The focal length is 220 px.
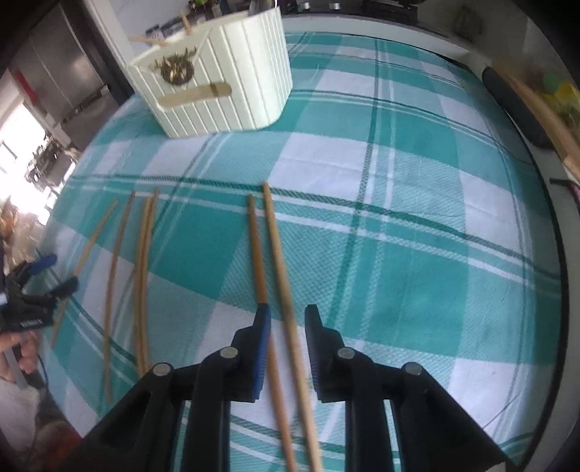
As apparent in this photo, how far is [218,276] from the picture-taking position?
159 mm

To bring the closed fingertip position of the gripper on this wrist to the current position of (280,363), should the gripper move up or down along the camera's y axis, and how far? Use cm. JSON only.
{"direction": "down", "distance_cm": 3.6}

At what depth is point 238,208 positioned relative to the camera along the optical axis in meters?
0.18

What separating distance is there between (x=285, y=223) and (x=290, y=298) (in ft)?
0.18

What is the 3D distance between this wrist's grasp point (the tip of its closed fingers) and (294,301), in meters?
0.02

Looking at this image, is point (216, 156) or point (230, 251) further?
point (216, 156)

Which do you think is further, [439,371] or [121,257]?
[121,257]

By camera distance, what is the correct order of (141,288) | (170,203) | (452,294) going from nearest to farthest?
(452,294) → (141,288) → (170,203)

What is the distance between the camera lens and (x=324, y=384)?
6.8cm

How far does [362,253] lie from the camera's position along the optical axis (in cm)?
15.0

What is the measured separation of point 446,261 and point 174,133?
0.32 meters

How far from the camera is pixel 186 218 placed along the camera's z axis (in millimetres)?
185

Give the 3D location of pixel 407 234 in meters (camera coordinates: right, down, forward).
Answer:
(0.091, -0.012, 0.149)

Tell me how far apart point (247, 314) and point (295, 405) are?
0.231ft

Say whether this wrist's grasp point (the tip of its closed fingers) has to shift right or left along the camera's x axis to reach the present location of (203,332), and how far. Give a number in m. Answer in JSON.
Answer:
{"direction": "left", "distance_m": 0.061}

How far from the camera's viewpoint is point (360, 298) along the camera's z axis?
139 millimetres

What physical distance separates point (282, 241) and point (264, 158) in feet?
0.29

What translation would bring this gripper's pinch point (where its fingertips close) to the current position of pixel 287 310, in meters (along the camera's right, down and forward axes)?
(0.000, 0.003, 0.014)

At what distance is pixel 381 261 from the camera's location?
5.72 inches

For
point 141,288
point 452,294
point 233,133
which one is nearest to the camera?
point 452,294

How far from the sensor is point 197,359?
5.44 inches

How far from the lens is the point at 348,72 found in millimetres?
252

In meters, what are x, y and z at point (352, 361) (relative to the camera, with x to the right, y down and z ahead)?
(0.024, 0.040, 0.071)

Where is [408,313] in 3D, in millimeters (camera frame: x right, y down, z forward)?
(82, 42, 129)

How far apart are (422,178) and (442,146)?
67 millimetres

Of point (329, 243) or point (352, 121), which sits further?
point (352, 121)

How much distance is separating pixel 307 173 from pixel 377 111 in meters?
0.13
